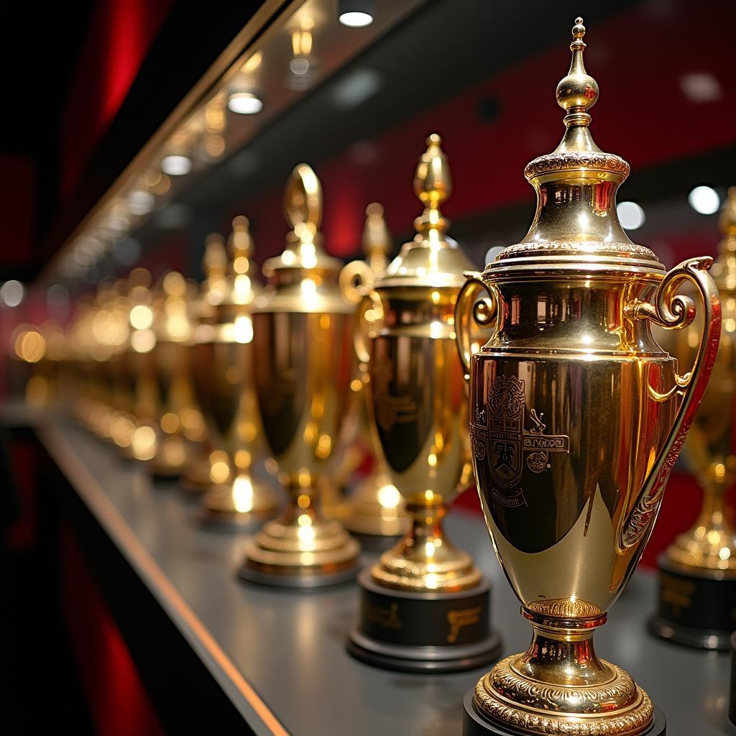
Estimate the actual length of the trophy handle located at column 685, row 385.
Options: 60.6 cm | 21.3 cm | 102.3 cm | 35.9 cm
21.3 cm
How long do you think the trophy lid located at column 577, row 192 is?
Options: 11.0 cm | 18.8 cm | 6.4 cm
18.8 cm
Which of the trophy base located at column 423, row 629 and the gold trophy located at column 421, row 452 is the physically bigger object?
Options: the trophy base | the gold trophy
the gold trophy
